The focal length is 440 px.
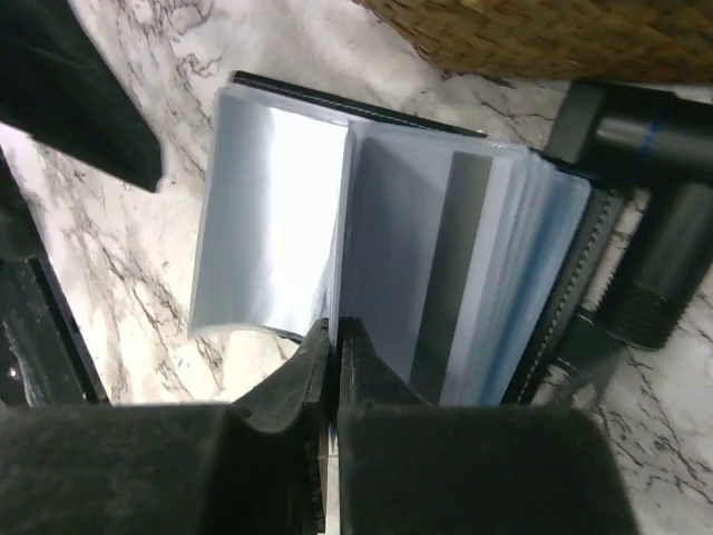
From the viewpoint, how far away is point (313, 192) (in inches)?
6.55

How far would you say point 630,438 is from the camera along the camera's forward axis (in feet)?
0.442

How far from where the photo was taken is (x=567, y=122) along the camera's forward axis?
12.1 cm

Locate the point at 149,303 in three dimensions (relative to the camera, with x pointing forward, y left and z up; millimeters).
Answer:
(261, 126, -20)

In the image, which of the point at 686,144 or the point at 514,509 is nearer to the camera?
the point at 514,509

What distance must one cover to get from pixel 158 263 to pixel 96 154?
0.440 ft

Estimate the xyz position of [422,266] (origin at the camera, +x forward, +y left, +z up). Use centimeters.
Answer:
(13.9, -2.0, 0.1)

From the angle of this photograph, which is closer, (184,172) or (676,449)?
(676,449)

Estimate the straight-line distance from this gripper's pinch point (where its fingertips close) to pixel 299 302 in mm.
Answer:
32

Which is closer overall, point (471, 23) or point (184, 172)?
point (471, 23)

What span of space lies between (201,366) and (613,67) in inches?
8.90

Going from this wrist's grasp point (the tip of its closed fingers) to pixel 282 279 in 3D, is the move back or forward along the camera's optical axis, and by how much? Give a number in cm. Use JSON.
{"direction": "forward", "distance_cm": 2.9}

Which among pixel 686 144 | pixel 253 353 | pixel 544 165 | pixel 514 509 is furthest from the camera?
pixel 253 353

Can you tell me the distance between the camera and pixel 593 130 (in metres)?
0.115

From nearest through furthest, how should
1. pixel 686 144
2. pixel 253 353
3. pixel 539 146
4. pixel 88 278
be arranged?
pixel 686 144 → pixel 539 146 → pixel 253 353 → pixel 88 278

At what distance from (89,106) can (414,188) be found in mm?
97

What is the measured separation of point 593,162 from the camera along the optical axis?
0.118 metres

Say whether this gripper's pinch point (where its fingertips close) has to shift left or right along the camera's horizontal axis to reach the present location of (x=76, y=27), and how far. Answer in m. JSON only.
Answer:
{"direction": "left", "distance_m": 0.070}

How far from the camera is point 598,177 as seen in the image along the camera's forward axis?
123 mm

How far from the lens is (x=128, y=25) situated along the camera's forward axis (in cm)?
25.3

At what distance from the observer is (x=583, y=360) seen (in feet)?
0.456

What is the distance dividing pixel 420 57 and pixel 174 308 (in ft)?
0.609

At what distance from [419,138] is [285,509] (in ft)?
0.368

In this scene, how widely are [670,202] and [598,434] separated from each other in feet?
0.330

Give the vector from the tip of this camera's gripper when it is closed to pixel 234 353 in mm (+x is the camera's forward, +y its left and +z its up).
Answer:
(76, 59, -23)

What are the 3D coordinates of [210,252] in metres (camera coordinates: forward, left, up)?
(0.167, 0.058, 0.007)

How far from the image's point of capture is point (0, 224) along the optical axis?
0.089m
